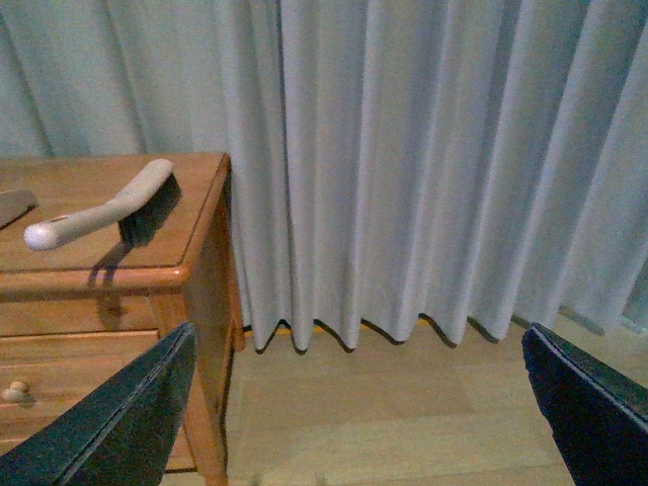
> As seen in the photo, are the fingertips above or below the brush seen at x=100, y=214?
below
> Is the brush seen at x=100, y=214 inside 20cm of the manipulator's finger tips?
no
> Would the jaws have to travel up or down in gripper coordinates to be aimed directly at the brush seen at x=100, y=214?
down
